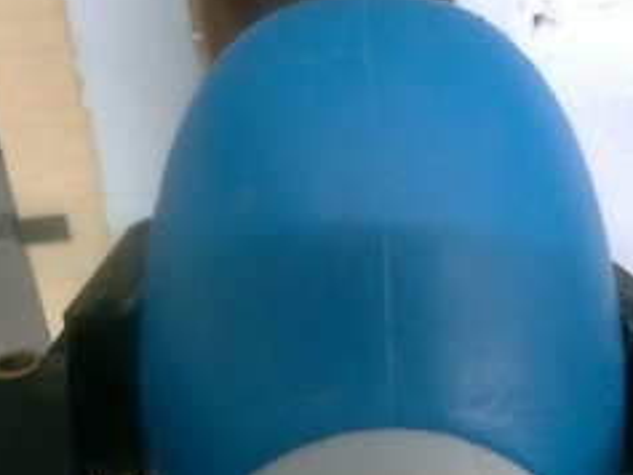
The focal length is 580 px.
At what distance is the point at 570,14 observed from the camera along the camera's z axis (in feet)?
1.216

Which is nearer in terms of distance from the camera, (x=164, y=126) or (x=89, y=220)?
(x=164, y=126)

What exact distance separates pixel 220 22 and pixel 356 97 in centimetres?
19.3

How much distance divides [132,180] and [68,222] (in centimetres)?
7.0

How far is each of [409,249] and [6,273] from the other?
50.49 inches

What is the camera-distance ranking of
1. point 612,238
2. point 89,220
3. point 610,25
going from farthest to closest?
point 89,220 → point 612,238 → point 610,25

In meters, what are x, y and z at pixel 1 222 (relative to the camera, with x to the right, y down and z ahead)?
(-0.265, -0.012, 0.472)

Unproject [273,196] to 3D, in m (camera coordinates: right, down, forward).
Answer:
(-0.005, -0.005, 0.072)

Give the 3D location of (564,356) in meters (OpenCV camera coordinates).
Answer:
(0.029, 0.014, 0.068)

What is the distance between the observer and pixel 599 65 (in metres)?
0.379

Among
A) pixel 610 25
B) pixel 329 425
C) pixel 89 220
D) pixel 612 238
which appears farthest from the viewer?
pixel 89 220

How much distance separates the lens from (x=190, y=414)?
0.067 m

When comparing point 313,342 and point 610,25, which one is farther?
point 610,25

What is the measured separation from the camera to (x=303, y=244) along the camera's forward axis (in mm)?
69

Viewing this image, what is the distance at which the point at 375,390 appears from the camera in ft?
0.206

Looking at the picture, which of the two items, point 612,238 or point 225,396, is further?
point 612,238

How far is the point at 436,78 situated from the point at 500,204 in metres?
0.020

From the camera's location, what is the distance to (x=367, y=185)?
0.070m

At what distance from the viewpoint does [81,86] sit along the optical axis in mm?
407

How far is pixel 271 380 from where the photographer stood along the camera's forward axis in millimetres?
65

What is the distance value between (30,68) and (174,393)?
416 millimetres

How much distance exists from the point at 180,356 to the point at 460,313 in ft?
0.109

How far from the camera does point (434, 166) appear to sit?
72mm
